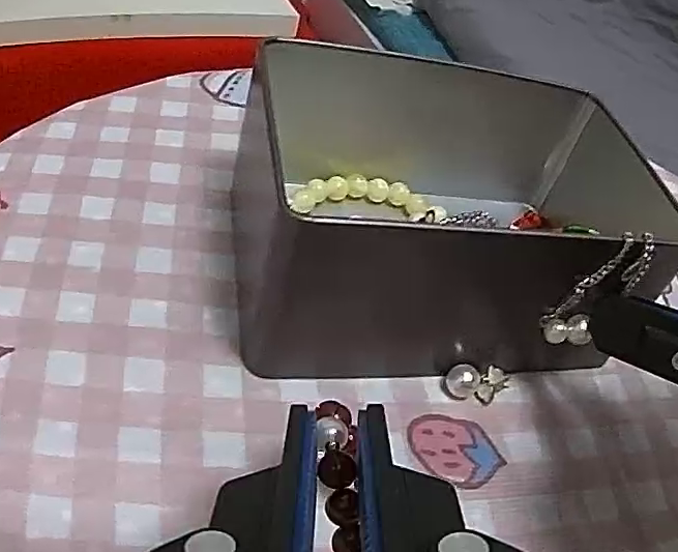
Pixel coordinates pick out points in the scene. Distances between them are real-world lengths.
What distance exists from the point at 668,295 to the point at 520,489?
0.470 feet

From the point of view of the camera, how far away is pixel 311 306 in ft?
0.575

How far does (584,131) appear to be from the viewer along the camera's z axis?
10.01 inches

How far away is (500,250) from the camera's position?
0.560 feet

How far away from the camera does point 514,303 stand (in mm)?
191

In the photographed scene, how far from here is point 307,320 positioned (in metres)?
0.180

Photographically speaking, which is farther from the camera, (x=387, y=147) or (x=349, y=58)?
(x=387, y=147)

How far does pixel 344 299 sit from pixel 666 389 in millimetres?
149

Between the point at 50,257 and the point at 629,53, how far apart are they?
1.156 meters

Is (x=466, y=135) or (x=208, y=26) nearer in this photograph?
(x=466, y=135)

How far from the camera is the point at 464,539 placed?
8.0cm

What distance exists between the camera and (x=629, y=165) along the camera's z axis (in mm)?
227

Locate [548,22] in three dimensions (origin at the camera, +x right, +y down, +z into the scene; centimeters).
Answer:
(37.7, -45.5, 104.9)

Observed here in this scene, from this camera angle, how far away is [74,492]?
156mm

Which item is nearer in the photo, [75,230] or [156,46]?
[75,230]

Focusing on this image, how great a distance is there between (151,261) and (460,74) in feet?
0.437

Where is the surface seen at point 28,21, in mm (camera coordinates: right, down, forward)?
(-518, -422, 919)

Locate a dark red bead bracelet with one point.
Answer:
(346, 506)
